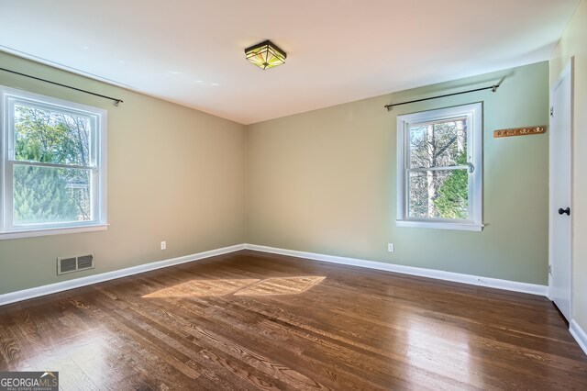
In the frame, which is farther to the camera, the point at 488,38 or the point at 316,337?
the point at 488,38

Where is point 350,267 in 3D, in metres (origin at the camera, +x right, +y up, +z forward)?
(0.89, -1.12, 4.11)

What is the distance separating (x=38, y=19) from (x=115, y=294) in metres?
2.70

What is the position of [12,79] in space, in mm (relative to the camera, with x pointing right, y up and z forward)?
(-2937, 1212, 2771)

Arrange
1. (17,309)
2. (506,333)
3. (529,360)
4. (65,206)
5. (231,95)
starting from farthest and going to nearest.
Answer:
(231,95)
(65,206)
(17,309)
(506,333)
(529,360)

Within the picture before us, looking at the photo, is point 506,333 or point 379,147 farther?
point 379,147

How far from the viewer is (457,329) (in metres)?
2.23

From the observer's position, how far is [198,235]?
4652 mm

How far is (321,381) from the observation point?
161 centimetres

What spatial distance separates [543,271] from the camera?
2947mm

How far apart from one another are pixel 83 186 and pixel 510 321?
4.85 m

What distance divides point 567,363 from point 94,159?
4.95 metres

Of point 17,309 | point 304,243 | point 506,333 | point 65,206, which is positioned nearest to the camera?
point 506,333

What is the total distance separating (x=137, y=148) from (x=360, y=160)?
3.33 metres

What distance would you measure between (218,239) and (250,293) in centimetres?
214

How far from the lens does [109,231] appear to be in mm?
3510

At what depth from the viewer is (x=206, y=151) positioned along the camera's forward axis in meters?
4.77

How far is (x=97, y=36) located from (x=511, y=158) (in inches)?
178

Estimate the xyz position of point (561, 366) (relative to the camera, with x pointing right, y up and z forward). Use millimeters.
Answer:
(1759, -1122, 1739)

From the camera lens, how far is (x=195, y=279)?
140 inches

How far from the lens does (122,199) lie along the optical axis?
3.65 meters

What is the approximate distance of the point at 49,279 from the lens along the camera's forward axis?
3.02 meters

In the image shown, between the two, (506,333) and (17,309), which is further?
(17,309)
